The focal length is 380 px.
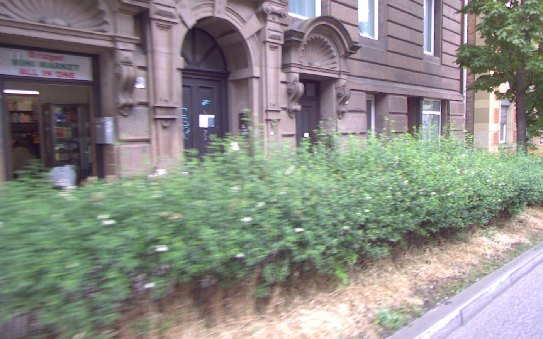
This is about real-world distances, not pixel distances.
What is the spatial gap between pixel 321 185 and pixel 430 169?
153cm

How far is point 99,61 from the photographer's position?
5.13 metres

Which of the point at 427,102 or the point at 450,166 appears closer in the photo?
the point at 450,166

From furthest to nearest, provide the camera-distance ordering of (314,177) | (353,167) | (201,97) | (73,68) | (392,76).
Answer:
(392,76)
(201,97)
(73,68)
(353,167)
(314,177)

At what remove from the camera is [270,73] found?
6603 millimetres

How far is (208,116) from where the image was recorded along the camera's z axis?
6879 mm

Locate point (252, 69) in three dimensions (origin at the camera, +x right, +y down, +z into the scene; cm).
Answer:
(-32, -165, 655)

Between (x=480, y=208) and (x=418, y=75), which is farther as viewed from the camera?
(x=418, y=75)

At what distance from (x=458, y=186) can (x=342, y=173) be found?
1736 mm

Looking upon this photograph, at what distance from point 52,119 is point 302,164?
4.67 metres

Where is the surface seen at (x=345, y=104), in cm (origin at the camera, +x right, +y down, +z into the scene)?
(162, -137, 829)

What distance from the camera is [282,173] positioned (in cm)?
293

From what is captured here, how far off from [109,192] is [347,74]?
6.67 meters

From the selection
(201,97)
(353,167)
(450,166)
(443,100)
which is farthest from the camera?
(443,100)

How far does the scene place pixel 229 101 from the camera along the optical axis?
7.10 metres

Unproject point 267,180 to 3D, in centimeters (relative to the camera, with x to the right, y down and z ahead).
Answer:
(-2, 8, 277)

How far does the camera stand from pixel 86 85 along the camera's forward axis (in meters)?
5.04

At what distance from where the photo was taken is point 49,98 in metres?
6.45

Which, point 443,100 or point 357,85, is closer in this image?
point 357,85

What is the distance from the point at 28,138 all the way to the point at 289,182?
6.16 metres

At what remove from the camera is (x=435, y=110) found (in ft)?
39.4

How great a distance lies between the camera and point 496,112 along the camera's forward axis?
51.3 feet

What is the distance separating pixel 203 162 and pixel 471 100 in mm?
15875
